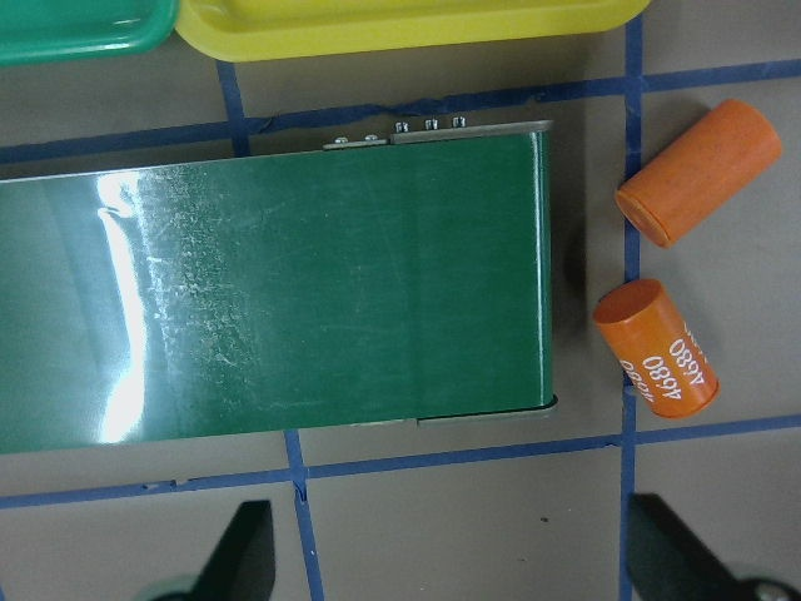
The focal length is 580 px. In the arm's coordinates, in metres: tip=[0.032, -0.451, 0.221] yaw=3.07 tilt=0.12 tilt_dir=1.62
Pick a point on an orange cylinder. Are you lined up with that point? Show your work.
Orange cylinder: at (646, 332)
Spot straight below the gripper: (420, 340)
Error right in the image ≈ 0.135 m
Error up in the image ≈ -0.007 m
Image right, in the arm's axes = (cos(yaw), sin(yaw)) = (cos(3.07), sin(3.07)) = (-0.997, 0.072)
Image up, in the arm's axes = (-sin(yaw), cos(yaw)) = (-0.072, -0.997)
Move = error right × image right + error up × image up = 0.135 × (-0.997, 0.072) + (-0.007) × (-0.072, -0.997) = (-0.134, 0.017) m
New position = tip + move = (0.032, -0.451) + (-0.134, 0.017) = (-0.102, -0.434) m
Distance to move = √((-0.134)² + 0.017²) = 0.135 m
Lined up (within 0.02 m)? 0.135 ≥ 0.02, so no
